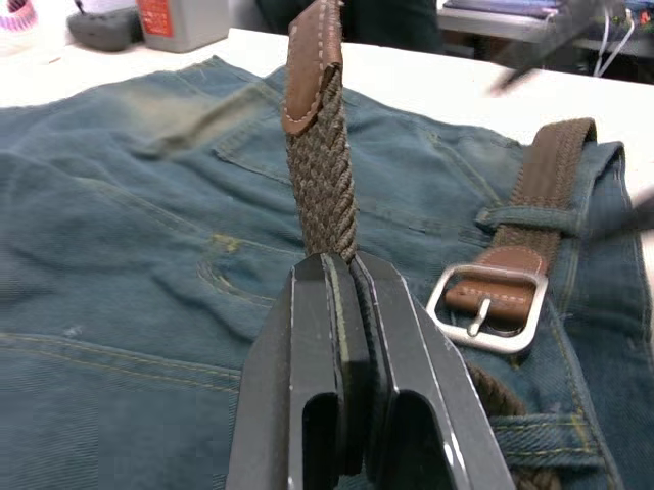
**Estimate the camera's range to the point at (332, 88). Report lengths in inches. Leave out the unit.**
4.0

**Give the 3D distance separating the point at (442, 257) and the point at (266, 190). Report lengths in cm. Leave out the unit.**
12.4

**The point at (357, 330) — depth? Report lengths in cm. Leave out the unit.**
6.5

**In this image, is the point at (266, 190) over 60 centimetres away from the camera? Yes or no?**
No

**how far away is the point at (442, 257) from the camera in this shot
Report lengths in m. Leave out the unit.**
0.217

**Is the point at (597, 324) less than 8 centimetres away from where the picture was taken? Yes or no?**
No

